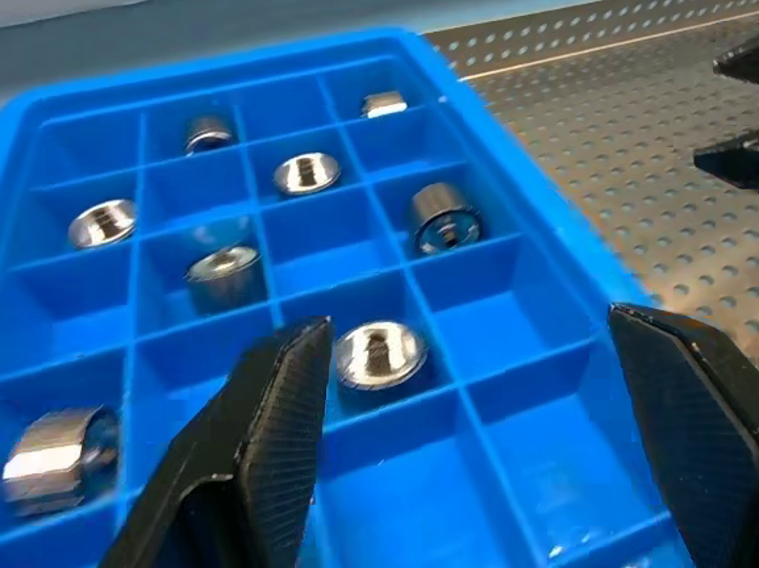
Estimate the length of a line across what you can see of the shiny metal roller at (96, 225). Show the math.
Actual span ≈ 3.1 cm
Edge pixels: (68, 235), (134, 213)
Span in pixels = √((134 - 68)² + (235 - 213)²) = 70 px
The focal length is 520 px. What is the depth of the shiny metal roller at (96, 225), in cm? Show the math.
Depth = focal length · actual span / span in pixels = 520 · 3.1 / 70 = 23.0 cm
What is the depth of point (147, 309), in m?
0.206
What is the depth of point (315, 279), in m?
0.242
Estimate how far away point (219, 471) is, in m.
0.060
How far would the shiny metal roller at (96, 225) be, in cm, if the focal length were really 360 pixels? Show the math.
Depth = focal length · actual span / span in pixels = 360 · 3.1 / 70 = 15.9 cm
